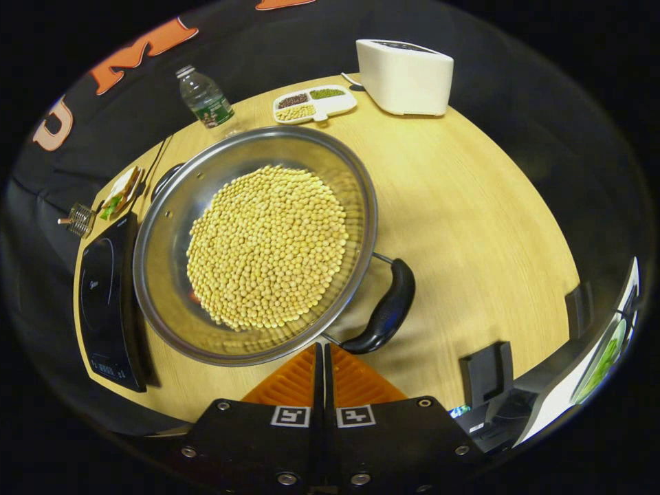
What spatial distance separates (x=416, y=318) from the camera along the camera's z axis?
0.183 metres

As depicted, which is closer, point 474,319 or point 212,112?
point 474,319

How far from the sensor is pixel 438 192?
0.230m

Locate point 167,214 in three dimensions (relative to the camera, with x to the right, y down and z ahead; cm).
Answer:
(-21.0, -5.0, 22.5)

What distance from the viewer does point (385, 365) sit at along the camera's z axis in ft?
0.556

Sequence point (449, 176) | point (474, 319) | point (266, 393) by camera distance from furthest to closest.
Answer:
point (449, 176) > point (474, 319) > point (266, 393)

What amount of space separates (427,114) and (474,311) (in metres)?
0.333

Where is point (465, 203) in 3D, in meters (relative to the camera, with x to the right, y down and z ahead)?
(0.160, -0.060, 0.219)

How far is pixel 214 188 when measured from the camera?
249mm

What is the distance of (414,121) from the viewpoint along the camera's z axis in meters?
0.286

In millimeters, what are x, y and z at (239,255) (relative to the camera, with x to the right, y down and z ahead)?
(-98, 9, 225)

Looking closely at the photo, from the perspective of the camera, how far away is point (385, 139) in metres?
0.276

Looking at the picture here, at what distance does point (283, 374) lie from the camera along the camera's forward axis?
0.096 m

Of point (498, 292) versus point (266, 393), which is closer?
point (266, 393)

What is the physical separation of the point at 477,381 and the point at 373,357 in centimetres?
11.2

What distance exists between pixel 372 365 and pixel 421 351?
47 mm

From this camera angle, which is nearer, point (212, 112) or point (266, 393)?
point (266, 393)

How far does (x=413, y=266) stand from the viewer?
20.3cm

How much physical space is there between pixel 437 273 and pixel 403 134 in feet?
0.772

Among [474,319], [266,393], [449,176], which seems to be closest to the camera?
[266,393]

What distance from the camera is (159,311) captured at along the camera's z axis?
6.83 inches

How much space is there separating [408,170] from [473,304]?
0.631ft

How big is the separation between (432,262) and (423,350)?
0.097 m
